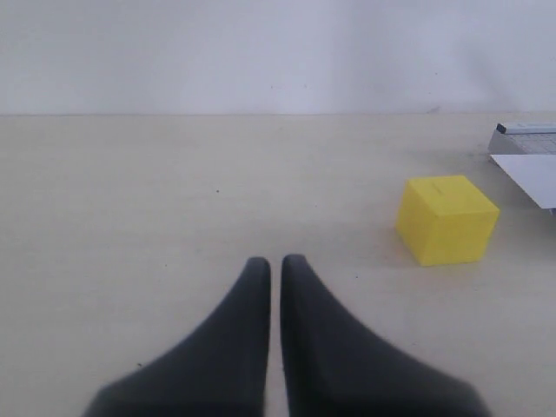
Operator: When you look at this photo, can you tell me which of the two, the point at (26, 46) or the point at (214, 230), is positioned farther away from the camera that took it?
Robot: point at (26, 46)
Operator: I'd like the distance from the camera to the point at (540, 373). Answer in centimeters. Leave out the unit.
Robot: 30.6
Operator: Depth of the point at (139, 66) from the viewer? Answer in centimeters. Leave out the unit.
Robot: 61.4
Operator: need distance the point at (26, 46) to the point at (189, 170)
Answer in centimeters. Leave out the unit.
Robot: 29.4
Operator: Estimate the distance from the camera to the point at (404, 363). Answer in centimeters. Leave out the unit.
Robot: 6.5
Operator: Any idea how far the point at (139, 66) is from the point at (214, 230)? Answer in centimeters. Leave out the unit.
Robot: 31.8
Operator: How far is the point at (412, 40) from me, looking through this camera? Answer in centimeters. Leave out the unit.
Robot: 63.7
